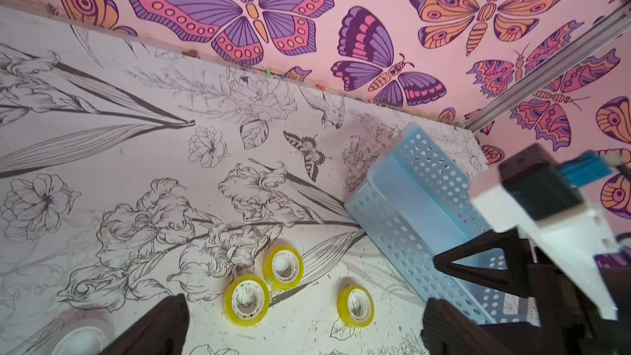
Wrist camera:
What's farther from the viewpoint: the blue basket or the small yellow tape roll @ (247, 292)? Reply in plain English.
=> My answer is the blue basket.
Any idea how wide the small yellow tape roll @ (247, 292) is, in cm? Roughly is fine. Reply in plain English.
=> About 5 centimeters.
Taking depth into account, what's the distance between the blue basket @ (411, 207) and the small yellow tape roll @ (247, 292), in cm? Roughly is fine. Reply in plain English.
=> It comes to 33 centimeters.
